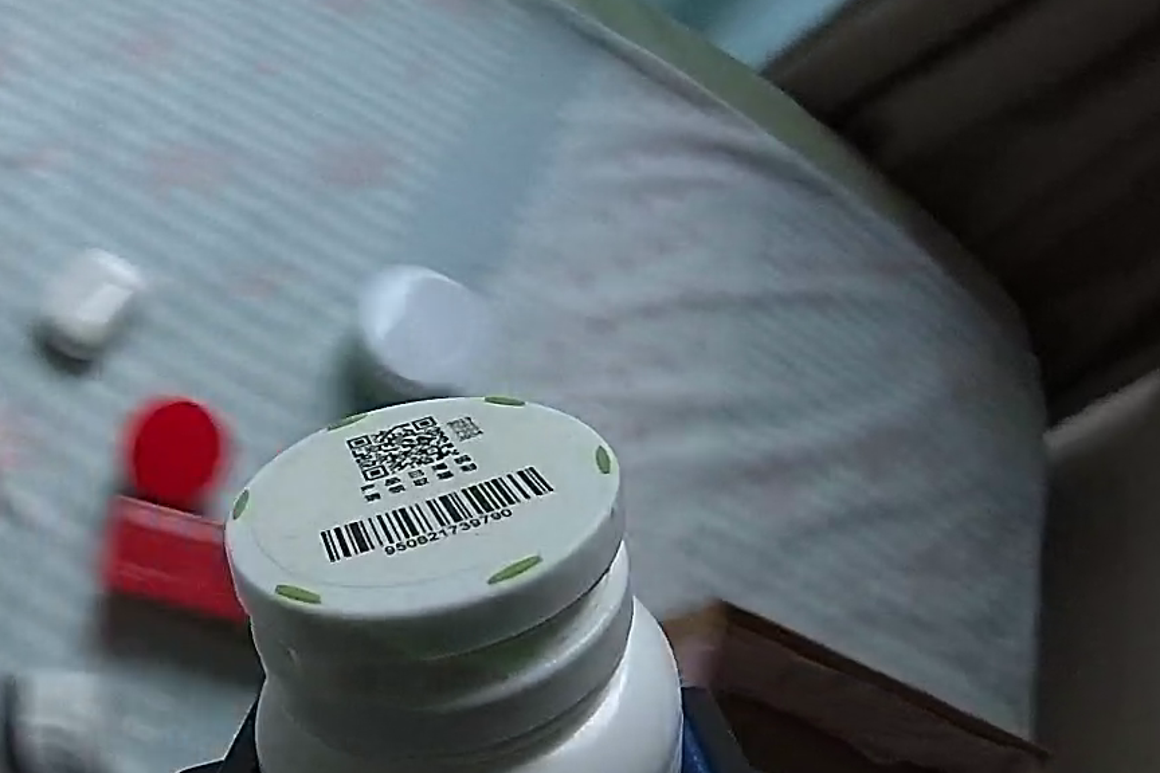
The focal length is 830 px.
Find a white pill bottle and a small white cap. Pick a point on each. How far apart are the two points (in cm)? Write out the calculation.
White pill bottle: pixel (473, 722), depth: about 7.6 cm
Small white cap: pixel (420, 328), depth: about 42.6 cm
Gap across the image: about 11.4 cm
Depth gap = 42.6 - 7.6 = 35.0 cm
Straight-line distance = sqrt(gap across the image^2 + depth gap^2) = sqrt(11.4^2 + 35.0^2) = 36.8 cm
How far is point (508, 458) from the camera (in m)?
0.086
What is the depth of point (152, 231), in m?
0.420
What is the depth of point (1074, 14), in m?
0.518
